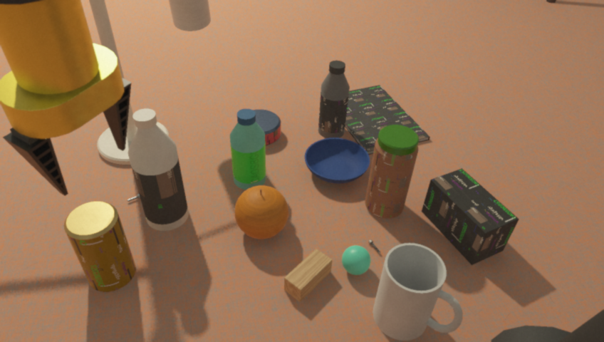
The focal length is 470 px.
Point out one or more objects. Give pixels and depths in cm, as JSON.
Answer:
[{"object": "mug", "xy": [410, 306], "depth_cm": 56.5}, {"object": "ball", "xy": [356, 260], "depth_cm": 66.8}, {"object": "box", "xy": [468, 216], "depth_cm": 68.9}, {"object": "jar", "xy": [391, 170], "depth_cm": 70.5}]

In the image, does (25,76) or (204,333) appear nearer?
(25,76)

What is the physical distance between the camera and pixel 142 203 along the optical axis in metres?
0.721

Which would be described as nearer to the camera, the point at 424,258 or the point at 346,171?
the point at 424,258

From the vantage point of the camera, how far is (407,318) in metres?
0.583

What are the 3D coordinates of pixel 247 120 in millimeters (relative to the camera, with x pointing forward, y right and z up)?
(741, -87, 80)

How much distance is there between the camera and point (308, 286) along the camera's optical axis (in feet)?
2.140

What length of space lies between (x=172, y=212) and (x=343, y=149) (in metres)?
0.343

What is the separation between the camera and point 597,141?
96.2cm

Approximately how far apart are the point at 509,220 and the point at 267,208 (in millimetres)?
356

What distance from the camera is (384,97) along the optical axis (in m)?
1.043

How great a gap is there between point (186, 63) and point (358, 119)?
1.530 feet

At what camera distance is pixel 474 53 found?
1.234 m

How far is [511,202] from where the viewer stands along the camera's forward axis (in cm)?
82.0

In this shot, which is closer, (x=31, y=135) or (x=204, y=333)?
(x=31, y=135)

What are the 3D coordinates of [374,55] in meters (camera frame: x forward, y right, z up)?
(1.208, 0.187, 0.298)

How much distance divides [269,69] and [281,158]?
33.8 centimetres

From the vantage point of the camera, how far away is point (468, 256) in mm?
715
